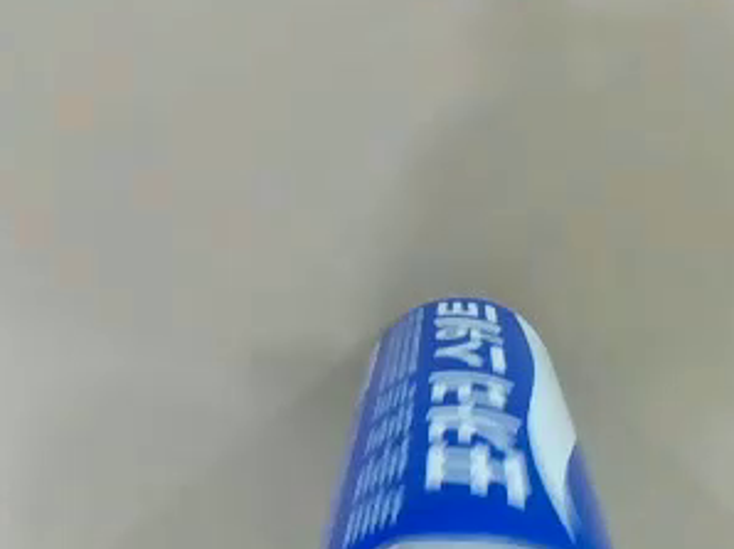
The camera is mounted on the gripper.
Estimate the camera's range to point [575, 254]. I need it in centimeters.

About 23.4 cm from the camera.

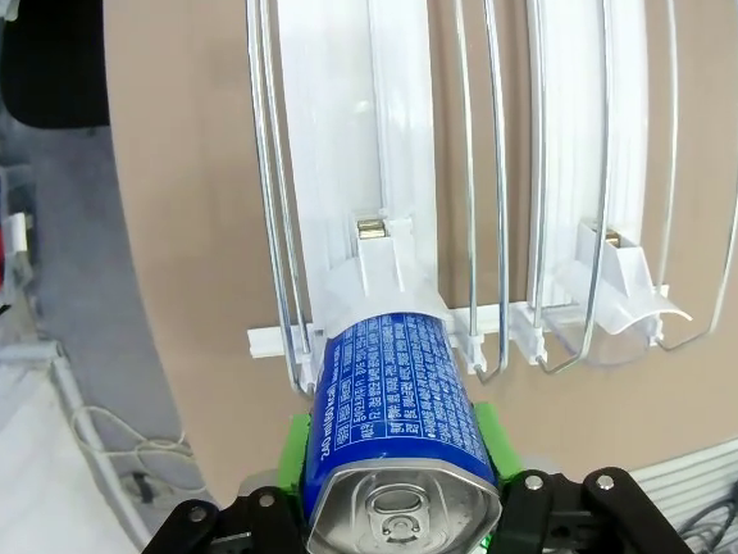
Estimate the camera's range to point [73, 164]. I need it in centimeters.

About 106.1 cm from the camera.

